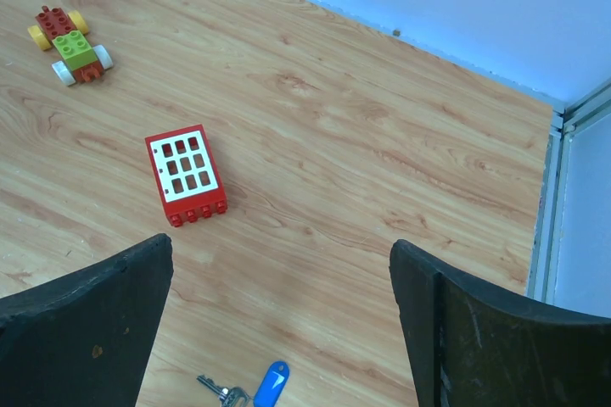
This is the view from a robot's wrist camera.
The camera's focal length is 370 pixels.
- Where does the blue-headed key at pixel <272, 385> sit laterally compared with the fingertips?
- Left 0.015 m.
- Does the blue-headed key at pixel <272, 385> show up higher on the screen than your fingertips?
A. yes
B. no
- B
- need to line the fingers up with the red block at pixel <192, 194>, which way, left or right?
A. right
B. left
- B
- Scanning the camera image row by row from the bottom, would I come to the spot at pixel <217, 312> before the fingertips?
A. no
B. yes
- B
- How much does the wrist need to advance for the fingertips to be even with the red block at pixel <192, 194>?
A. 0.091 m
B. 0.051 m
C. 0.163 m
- C
